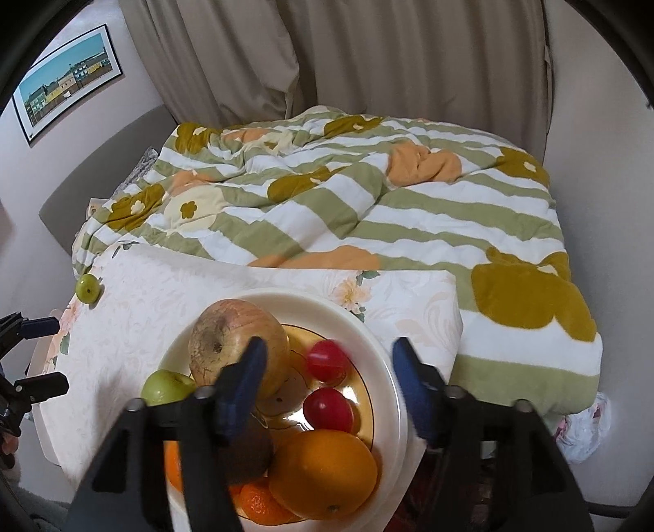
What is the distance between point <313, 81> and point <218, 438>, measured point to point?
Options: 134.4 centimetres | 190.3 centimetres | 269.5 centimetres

134.4 centimetres

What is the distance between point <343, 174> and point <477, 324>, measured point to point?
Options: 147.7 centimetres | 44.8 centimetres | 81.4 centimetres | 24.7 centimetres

44.8 centimetres

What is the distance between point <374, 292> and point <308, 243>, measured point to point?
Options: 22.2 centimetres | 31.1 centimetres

31.1 centimetres

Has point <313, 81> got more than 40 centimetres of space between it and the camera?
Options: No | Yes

Yes

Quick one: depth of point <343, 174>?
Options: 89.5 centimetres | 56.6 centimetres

56.6 centimetres

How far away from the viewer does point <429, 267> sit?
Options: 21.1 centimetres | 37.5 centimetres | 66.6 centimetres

37.5 centimetres

